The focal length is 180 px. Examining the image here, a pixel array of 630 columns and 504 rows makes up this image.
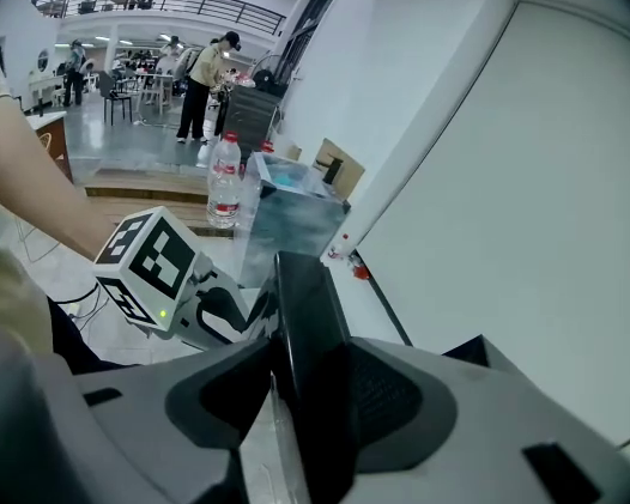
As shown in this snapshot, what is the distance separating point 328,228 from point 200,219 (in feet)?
3.560

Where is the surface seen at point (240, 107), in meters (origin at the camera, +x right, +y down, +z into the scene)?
(-0.737, -1.445, 1.435)

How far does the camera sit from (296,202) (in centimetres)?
84.9

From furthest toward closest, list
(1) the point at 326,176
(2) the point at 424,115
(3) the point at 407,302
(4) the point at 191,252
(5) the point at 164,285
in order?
(1) the point at 326,176 > (3) the point at 407,302 > (2) the point at 424,115 > (4) the point at 191,252 > (5) the point at 164,285

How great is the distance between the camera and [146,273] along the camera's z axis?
0.108 metres

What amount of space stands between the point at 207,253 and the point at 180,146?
166.0cm

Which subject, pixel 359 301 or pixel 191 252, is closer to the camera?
pixel 191 252

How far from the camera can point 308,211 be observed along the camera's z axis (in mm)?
914

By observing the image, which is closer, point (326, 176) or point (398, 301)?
point (398, 301)

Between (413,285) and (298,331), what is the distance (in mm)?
968

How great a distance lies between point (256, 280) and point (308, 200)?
69.2 cm

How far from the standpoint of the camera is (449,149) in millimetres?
715

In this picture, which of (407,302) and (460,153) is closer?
(460,153)

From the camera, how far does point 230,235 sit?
4.870ft

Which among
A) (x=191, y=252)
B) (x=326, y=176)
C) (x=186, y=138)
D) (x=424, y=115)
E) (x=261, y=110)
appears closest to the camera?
(x=191, y=252)

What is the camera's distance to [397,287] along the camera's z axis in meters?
0.980

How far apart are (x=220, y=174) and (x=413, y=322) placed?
1.558 metres

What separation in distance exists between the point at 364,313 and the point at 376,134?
3.465 ft

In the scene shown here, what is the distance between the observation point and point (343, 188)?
1.088m

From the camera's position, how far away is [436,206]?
2.618ft

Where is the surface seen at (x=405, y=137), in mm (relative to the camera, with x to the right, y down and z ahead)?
(442, -559, 745)

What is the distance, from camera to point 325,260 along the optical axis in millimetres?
1258

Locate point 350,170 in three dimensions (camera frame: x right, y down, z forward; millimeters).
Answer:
(216, -495, 1038)
